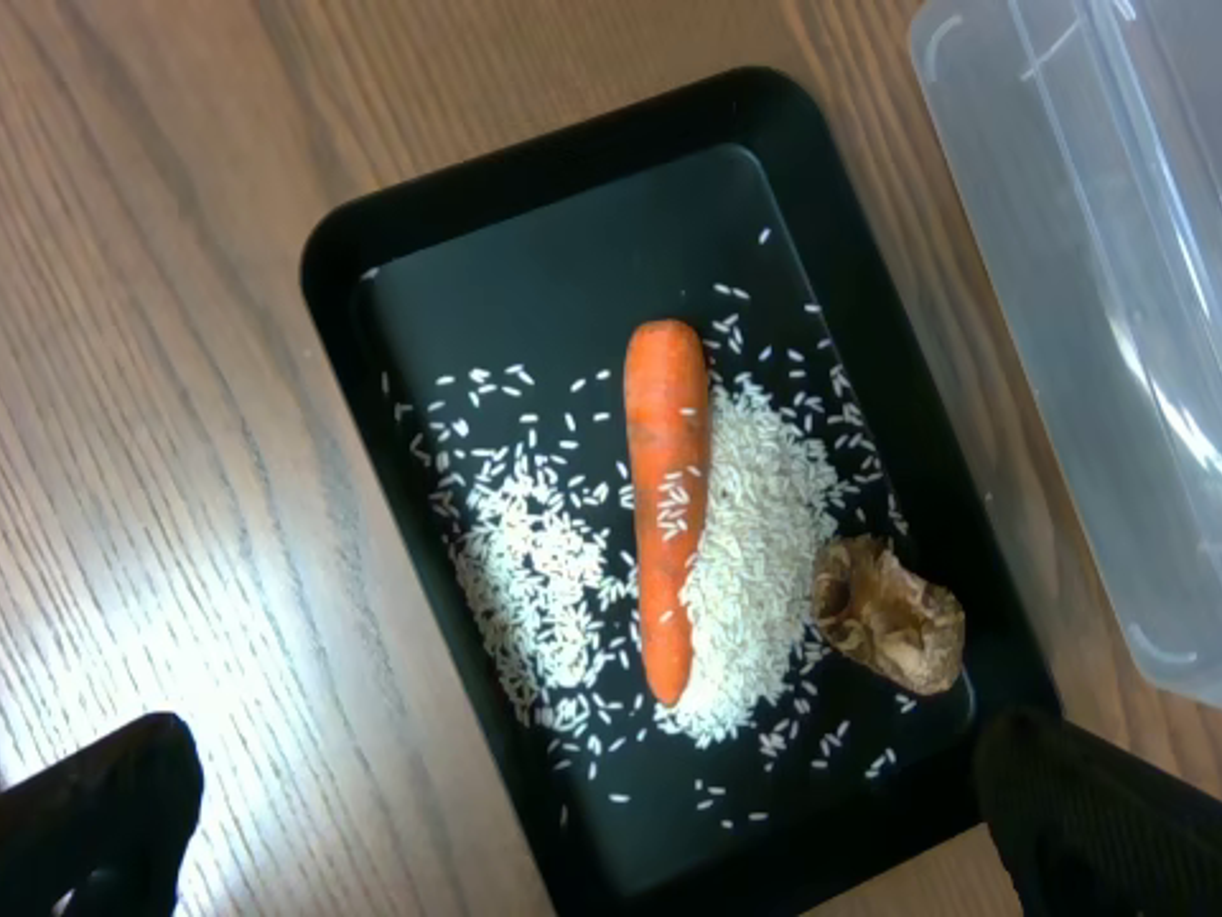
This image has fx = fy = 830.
Query: Planning a pinch grasp: is the carrot at pixel 668,378 narrower than the 50 millimetres finger gap? (yes/no)
Result: Yes.
Query: Not the pixel distance, the real one: how far is the carrot at pixel 668,378 from the black tray at pixel 576,238? Tell me briefly.
Result: 67 millimetres or so.
Query: Tell me the distance from the viewpoint to the carrot at pixel 668,378. Tell me briefly.
Result: Maybe 287 millimetres.
Query: Give me a length estimate for the carrot at pixel 668,378. Tell me briefly.
Result: Maybe 130 millimetres.
